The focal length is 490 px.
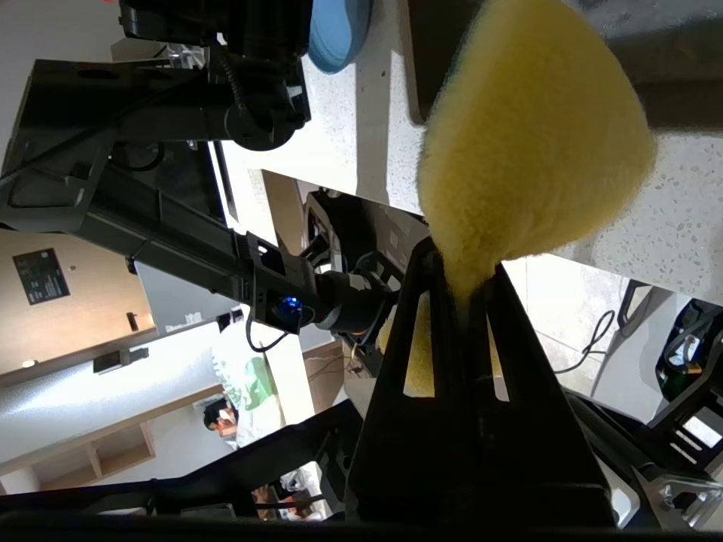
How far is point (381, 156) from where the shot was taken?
1.957ft

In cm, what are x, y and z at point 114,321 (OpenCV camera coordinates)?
(-160.4, 33.4, 334.6)

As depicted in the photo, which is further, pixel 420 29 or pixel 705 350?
pixel 705 350

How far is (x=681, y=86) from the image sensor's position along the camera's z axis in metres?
0.304

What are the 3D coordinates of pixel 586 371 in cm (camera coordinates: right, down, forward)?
(61.0, 27.3, 126.2)

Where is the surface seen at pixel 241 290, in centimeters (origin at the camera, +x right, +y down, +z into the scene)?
(-13.6, 2.3, 57.7)

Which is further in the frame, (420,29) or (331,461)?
(420,29)

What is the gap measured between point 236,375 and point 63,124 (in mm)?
1477

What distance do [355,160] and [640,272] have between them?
0.434 meters

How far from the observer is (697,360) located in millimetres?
945

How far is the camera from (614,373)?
1125 millimetres

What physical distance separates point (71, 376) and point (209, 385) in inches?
32.26

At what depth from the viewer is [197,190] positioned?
1467 mm

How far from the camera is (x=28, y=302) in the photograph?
3.103 meters

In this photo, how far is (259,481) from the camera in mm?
347

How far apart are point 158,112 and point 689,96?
0.393m

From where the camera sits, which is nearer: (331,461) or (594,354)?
(331,461)

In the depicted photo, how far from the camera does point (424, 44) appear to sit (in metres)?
0.501

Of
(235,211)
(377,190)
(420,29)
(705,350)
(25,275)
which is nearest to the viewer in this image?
(420,29)

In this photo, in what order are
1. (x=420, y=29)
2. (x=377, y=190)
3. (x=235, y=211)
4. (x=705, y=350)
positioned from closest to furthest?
(x=420, y=29) < (x=377, y=190) < (x=705, y=350) < (x=235, y=211)

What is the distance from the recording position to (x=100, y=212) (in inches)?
17.30

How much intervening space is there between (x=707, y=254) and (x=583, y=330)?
111.9cm

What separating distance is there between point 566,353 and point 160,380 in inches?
112.29
